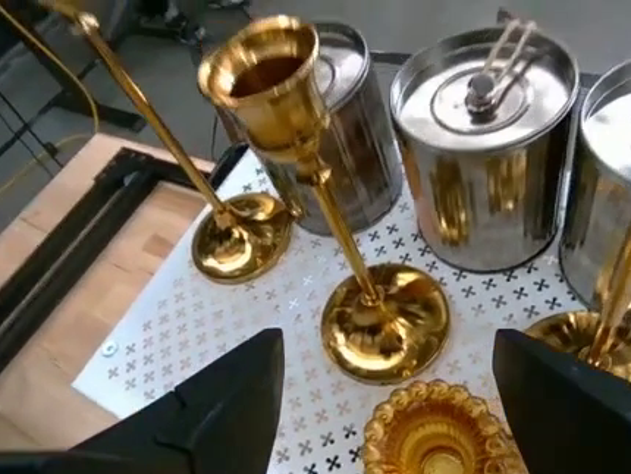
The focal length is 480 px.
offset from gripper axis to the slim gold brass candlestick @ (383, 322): 0.6 centimeters to the right, then 5.0 centimeters down.
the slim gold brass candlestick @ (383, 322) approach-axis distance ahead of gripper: 10.9 centimeters.
